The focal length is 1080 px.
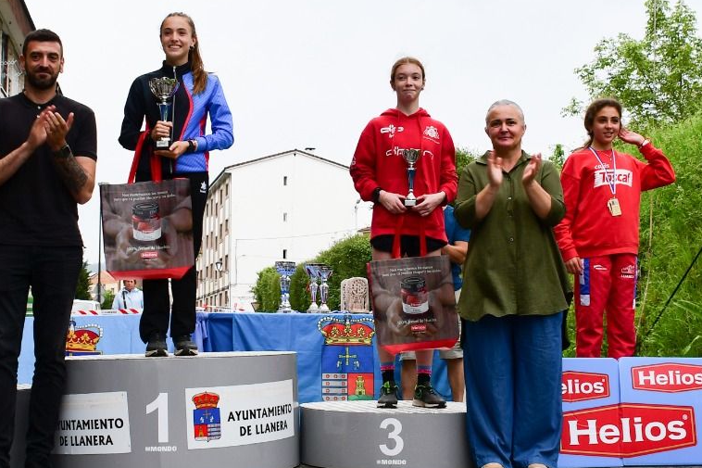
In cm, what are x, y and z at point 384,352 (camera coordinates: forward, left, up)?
(616, -20, -68)

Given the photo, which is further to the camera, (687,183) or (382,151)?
(687,183)

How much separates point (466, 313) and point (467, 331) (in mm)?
158

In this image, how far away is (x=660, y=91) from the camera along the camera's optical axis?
3232 centimetres

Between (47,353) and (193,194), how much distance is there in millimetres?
1142

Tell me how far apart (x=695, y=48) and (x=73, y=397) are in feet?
98.1

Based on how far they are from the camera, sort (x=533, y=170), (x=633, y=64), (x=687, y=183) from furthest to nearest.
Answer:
(x=633, y=64) → (x=687, y=183) → (x=533, y=170)

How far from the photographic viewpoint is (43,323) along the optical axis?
17.8ft

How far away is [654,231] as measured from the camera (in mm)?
16925

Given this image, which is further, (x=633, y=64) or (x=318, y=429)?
(x=633, y=64)

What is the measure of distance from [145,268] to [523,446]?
2275 millimetres

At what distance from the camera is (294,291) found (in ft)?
243

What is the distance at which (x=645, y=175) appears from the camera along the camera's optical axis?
778 centimetres

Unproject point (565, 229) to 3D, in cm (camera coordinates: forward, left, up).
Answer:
(646, -129, 3)

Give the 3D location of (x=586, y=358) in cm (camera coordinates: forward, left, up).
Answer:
(681, -150, -79)

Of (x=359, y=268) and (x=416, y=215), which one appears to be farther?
(x=359, y=268)

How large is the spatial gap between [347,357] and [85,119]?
811cm

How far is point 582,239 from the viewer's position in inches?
291

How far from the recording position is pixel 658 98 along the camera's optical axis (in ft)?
106

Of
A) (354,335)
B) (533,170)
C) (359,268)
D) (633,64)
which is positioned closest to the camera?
(533,170)

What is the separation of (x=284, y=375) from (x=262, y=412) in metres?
0.30

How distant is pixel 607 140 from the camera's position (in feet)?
24.6

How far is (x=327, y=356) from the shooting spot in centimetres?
1343
